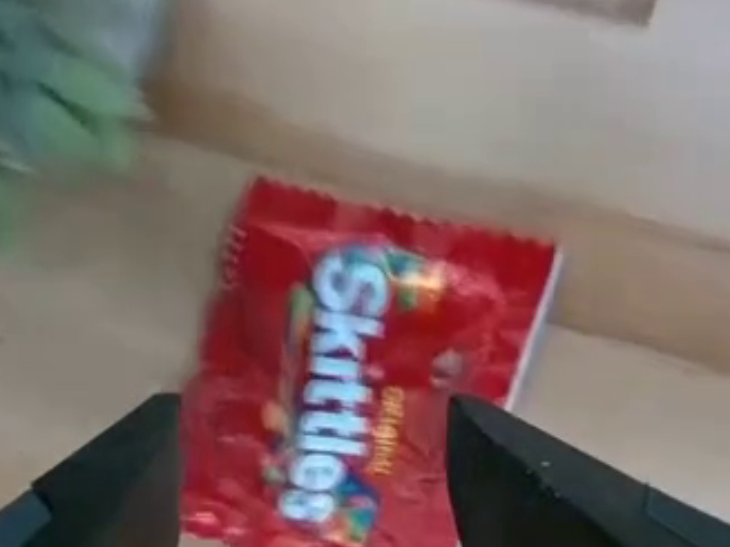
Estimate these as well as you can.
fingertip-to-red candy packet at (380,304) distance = 46 mm.
